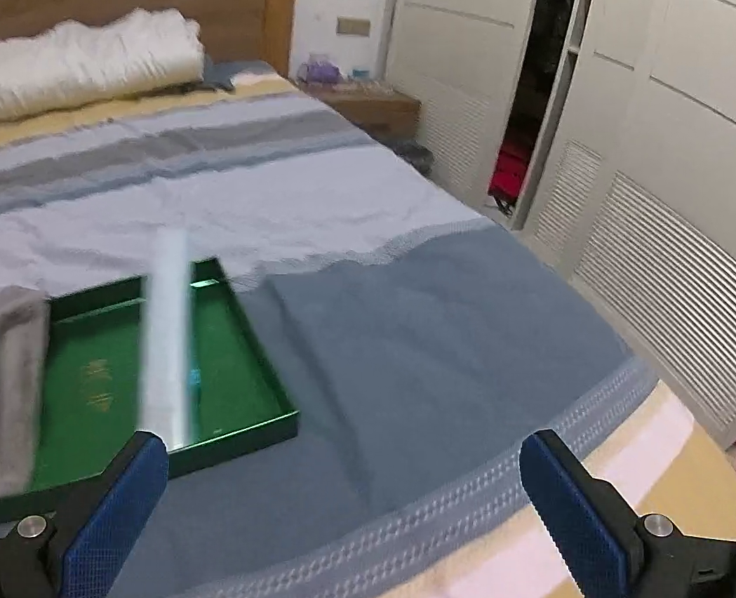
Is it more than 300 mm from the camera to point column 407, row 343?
yes

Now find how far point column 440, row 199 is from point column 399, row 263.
Best guess: 186 mm.

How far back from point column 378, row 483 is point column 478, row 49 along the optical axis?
About 1000 mm further away.

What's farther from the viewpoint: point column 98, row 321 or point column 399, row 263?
Point column 399, row 263 is more distant.

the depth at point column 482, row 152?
Point column 482, row 152 sits about 1429 mm away.

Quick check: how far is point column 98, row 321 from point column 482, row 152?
The distance is about 1359 mm.

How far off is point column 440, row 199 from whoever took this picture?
Roughly 630 mm from the viewpoint.

